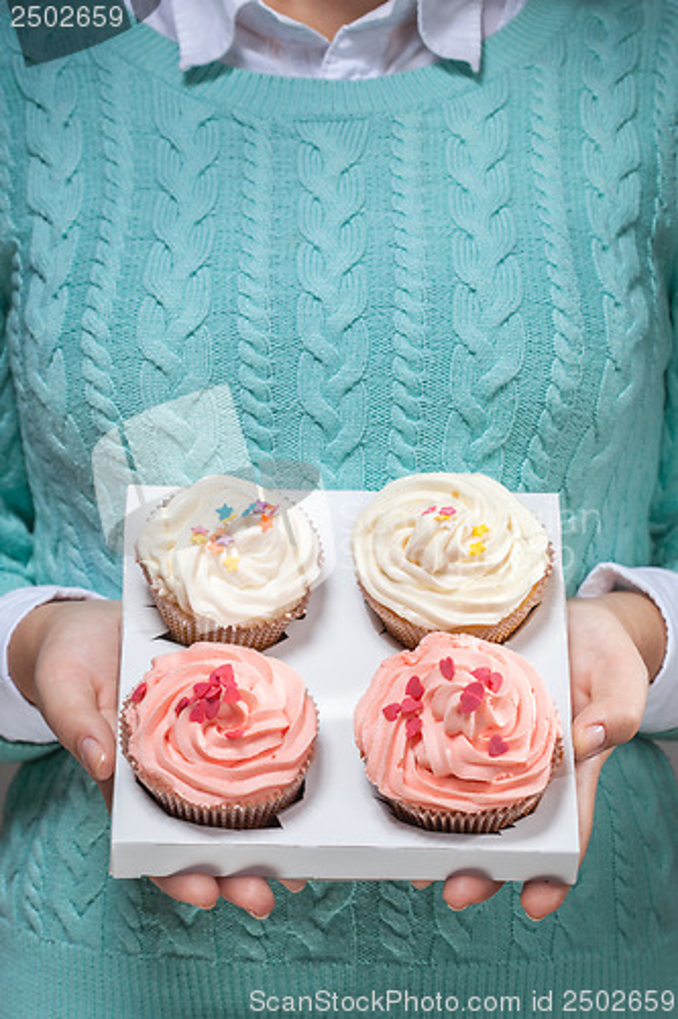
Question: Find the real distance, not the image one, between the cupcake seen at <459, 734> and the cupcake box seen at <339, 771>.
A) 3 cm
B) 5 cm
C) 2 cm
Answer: B) 5 cm

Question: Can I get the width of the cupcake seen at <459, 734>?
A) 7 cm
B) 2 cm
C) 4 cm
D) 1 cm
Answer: A) 7 cm

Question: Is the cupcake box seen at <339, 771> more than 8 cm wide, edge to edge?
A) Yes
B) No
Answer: A) Yes

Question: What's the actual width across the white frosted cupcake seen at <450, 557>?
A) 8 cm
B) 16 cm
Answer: A) 8 cm

